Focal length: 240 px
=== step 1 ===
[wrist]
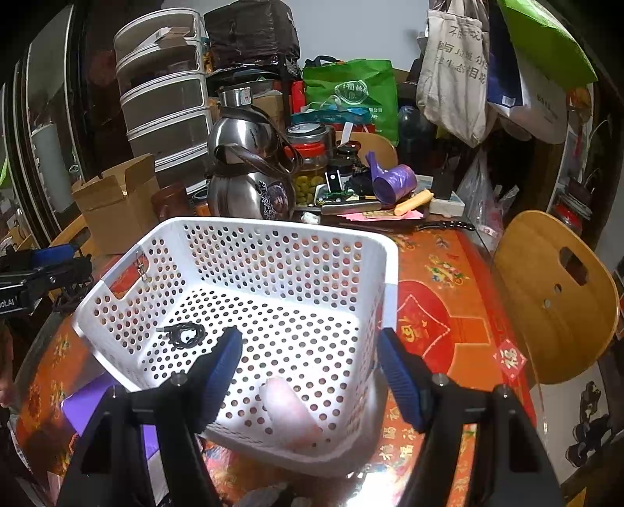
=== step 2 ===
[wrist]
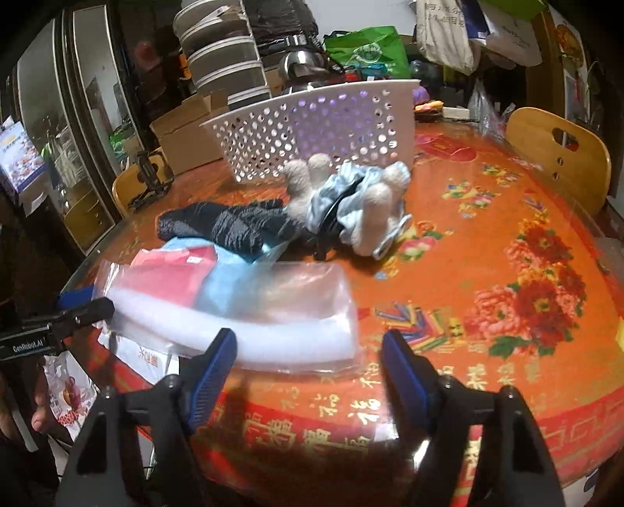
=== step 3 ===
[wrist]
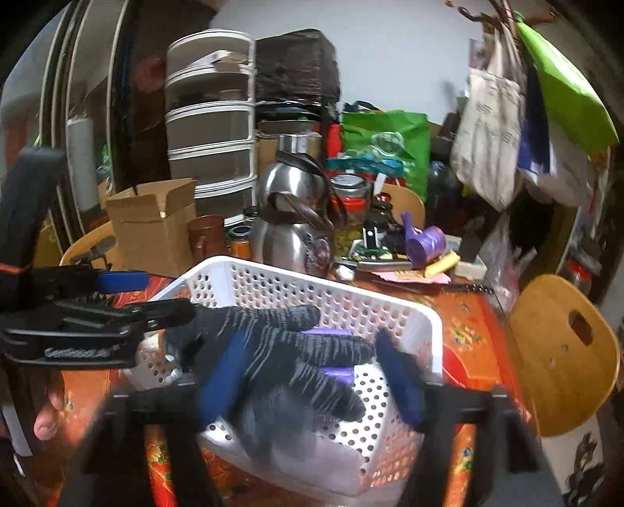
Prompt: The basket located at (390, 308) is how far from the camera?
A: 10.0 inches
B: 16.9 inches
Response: A

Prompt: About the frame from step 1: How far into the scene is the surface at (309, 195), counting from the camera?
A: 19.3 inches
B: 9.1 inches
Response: A

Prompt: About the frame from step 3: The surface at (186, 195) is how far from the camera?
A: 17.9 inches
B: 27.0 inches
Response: A

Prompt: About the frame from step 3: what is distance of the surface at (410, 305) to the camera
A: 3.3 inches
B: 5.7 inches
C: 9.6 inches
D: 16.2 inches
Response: C

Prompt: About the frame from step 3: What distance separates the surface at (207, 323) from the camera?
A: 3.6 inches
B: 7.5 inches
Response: B

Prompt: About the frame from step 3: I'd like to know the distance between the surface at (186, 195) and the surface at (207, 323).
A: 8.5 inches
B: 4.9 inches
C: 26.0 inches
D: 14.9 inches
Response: D

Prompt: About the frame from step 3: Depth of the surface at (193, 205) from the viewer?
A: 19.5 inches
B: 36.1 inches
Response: A

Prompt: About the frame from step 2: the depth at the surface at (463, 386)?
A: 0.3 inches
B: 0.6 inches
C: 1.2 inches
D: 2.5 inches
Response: D

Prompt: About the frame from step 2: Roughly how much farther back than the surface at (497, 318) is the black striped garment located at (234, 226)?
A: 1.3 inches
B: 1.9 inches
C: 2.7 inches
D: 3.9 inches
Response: B

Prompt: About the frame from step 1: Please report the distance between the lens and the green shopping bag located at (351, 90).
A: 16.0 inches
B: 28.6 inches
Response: B

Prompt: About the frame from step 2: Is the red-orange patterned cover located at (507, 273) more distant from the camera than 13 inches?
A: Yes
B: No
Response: B

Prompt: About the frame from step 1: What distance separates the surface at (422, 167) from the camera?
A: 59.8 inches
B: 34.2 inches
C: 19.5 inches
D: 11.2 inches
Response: B

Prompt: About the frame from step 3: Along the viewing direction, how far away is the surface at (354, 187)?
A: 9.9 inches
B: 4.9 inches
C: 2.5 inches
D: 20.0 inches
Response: D

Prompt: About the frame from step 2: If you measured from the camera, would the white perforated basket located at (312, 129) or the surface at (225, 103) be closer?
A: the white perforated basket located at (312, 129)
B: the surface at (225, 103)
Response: A

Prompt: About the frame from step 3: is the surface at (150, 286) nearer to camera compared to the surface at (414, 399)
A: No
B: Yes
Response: A

